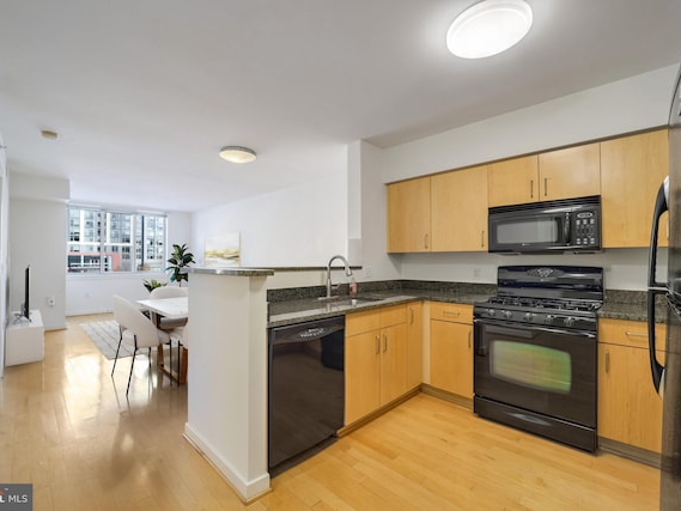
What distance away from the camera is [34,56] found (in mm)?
1945

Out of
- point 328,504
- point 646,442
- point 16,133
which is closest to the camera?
point 328,504

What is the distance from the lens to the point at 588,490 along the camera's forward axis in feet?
5.88

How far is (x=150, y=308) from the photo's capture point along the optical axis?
3.59 m

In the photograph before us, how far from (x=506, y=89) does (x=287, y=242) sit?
4.06 meters

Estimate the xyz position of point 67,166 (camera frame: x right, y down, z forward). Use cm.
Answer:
(-375, -122, 432)

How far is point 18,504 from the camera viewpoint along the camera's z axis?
53.5 inches

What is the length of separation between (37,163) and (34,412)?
3.34m

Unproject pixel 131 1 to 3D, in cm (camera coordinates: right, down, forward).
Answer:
(-102, -124, 154)

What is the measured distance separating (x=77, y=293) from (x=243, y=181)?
4865 millimetres

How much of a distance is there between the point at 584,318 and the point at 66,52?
12.0 feet

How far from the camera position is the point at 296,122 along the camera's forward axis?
9.76 ft

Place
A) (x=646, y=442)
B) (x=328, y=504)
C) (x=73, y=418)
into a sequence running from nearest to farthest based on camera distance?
(x=328, y=504) < (x=646, y=442) < (x=73, y=418)

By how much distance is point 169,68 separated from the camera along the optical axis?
2.09 m

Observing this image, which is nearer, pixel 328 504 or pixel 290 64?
pixel 328 504

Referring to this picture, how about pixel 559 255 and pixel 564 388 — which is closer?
pixel 564 388

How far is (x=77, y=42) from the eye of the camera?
1.82m

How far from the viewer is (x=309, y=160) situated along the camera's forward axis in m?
4.14

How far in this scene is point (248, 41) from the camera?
1.84 meters

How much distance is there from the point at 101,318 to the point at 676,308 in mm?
8047

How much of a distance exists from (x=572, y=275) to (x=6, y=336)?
585 cm

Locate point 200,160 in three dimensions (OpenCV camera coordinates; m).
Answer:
(-1.82, -1.22, 4.11)
